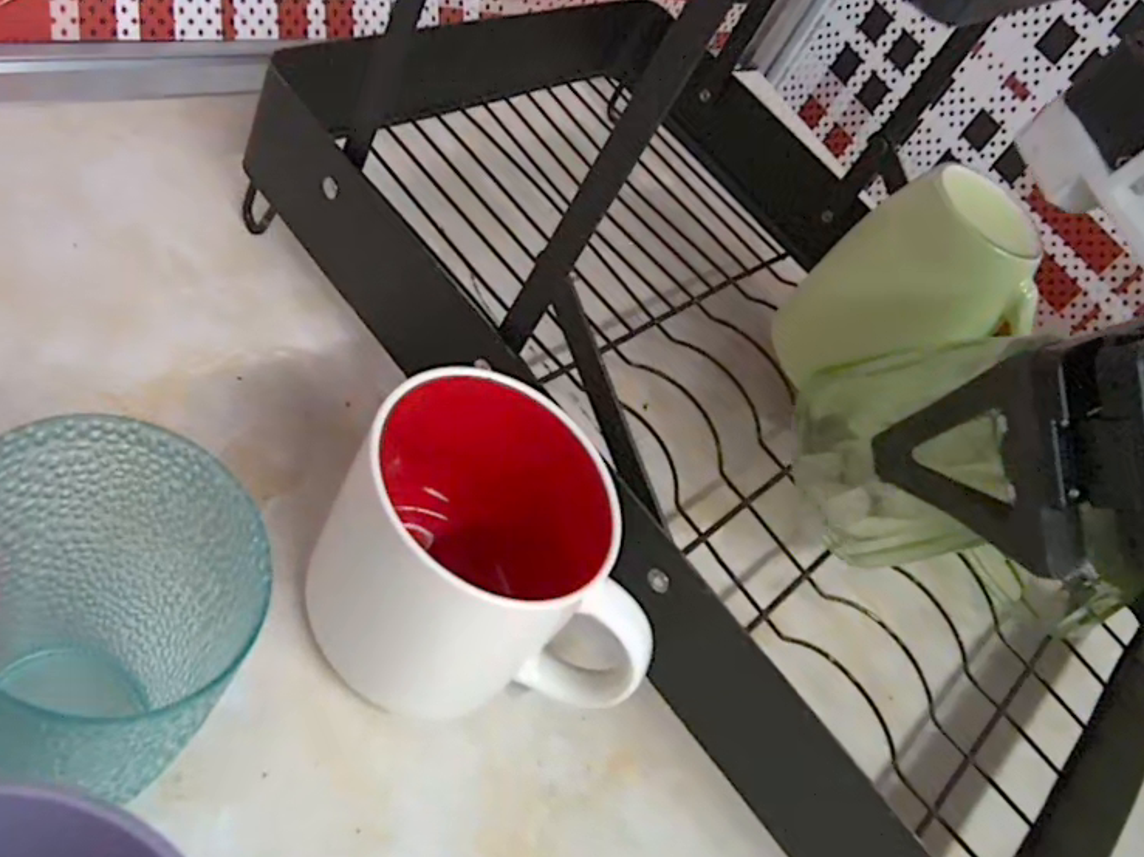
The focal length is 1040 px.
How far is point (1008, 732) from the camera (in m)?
0.46
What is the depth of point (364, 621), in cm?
32.5
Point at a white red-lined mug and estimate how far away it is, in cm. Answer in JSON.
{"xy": [435, 625], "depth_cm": 30.9}
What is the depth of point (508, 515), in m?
0.38
